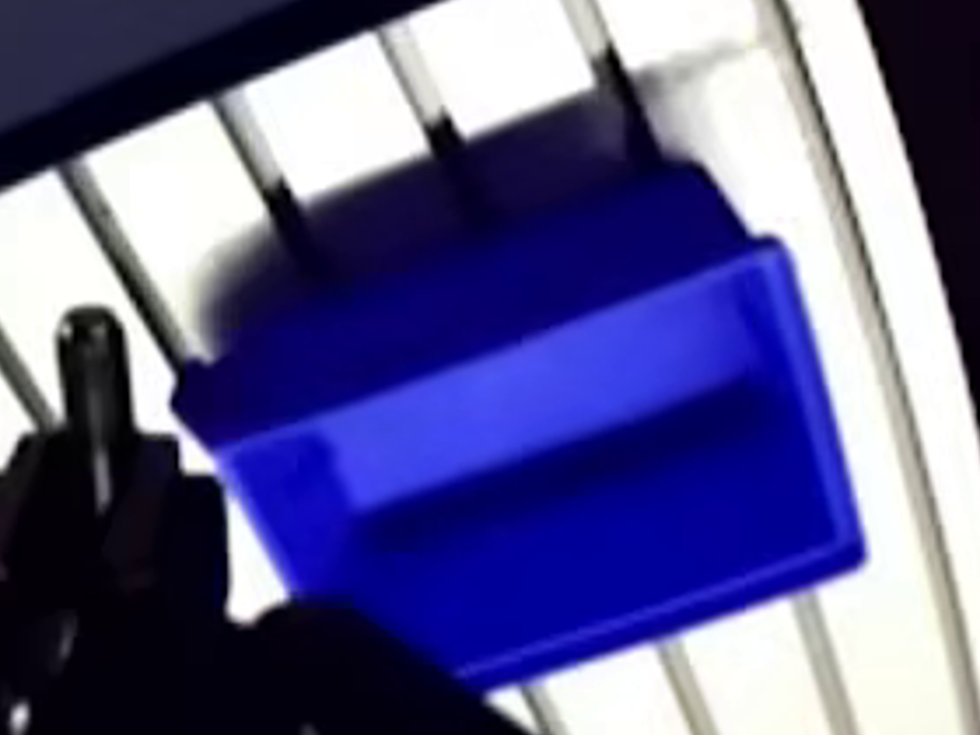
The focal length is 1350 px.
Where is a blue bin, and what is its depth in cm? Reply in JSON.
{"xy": [519, 435], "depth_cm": 41.2}
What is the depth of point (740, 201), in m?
0.377
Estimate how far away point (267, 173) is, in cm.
38.6
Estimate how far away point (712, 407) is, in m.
0.405
